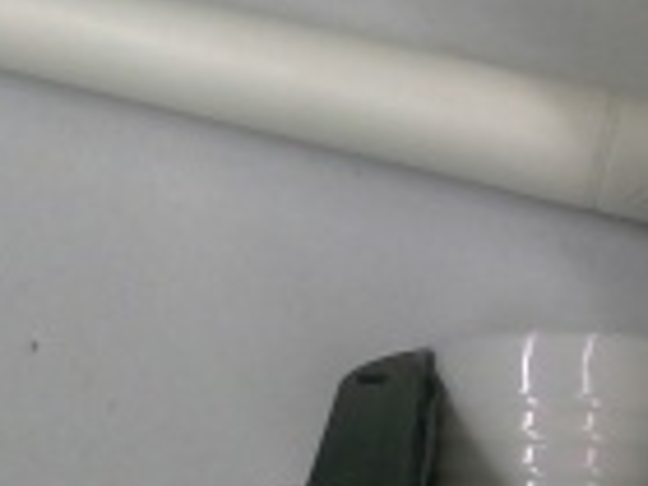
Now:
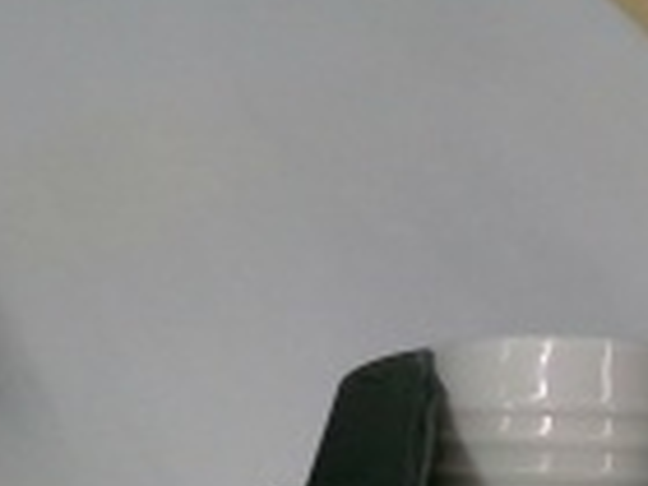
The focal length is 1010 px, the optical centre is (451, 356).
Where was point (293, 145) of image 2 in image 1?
out of view
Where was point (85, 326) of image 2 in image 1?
out of view
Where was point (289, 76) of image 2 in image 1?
out of view
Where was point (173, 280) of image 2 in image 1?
out of view
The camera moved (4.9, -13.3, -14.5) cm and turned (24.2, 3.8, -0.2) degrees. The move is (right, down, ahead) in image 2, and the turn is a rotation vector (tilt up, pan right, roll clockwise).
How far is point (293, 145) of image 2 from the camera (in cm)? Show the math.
Same point in image 1: out of view, so can't triangulate
Depth by eye: about 42.0 cm
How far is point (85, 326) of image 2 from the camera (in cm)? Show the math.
Same point in image 1: out of view, so can't triangulate
Depth by eye: about 36.9 cm
